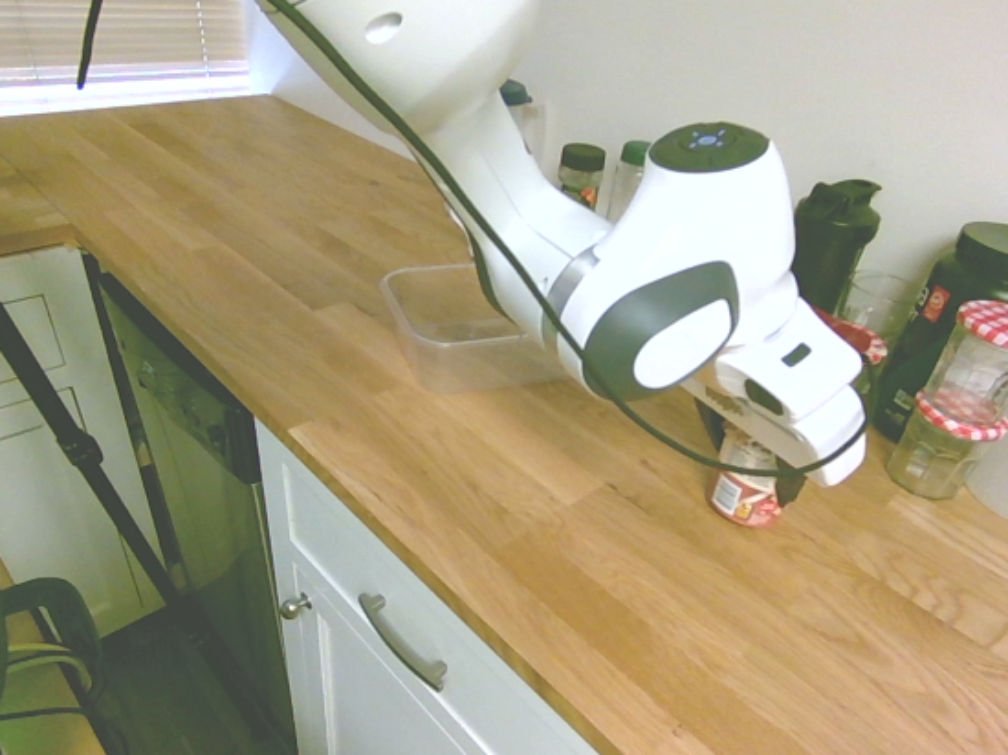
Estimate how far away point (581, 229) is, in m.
0.456
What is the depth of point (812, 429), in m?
0.479
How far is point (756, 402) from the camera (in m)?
0.493
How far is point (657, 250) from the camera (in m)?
0.408
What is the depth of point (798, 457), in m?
0.525
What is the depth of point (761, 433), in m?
0.553
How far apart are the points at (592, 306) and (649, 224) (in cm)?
5.7
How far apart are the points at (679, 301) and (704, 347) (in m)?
0.041
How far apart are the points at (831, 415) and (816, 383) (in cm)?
2.9
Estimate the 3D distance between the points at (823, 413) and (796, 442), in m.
0.039
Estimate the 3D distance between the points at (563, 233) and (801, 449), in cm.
23.2
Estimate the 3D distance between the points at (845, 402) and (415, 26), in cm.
36.9
